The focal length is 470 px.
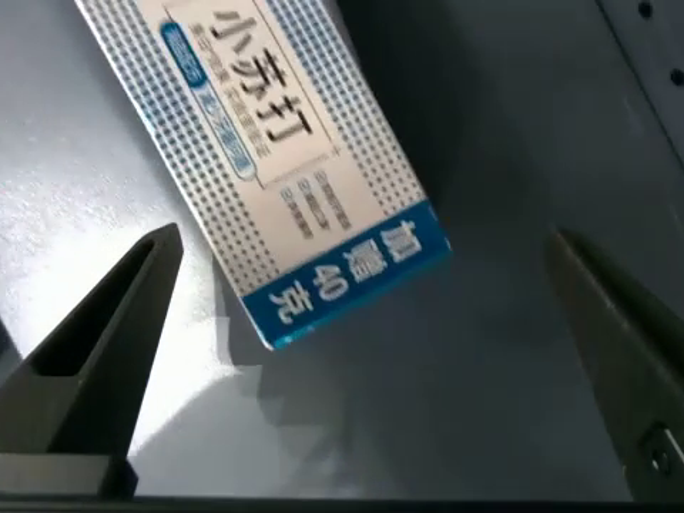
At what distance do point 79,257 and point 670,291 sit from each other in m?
0.21

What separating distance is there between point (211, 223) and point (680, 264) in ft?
0.55

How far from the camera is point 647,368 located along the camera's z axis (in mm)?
81

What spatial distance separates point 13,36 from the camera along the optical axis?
0.481 ft

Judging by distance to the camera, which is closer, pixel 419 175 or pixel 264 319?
pixel 264 319

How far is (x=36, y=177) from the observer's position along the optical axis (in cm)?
14.8

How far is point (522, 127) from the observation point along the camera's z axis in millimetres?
167

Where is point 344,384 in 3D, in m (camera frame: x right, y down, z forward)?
(0.001, 0.044, 0.162)

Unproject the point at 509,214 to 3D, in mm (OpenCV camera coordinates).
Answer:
(59, -15, 167)

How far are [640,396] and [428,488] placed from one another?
103mm

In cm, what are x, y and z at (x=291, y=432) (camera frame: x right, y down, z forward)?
(-1.8, 6.1, 16.0)

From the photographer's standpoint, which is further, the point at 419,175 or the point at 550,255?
the point at 419,175

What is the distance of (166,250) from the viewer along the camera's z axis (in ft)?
0.37

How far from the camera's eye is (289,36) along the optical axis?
0.12 m

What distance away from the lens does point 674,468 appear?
0.244 ft

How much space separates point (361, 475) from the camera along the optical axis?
0.16 meters

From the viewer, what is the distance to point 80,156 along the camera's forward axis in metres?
0.15

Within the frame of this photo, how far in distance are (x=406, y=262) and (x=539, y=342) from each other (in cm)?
7.7

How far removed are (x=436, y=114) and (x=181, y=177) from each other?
93 millimetres

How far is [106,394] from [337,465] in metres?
0.10
